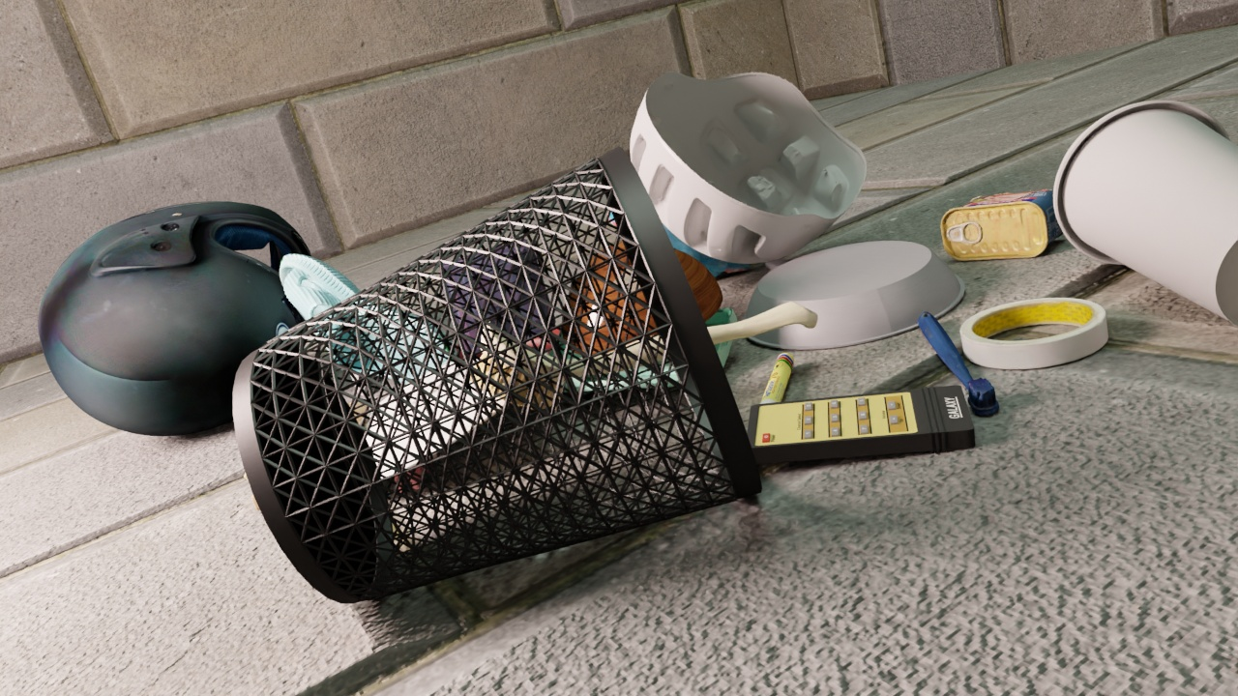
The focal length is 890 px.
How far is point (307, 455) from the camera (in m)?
0.731
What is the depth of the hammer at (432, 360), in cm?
98.7
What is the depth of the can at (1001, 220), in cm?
85.3
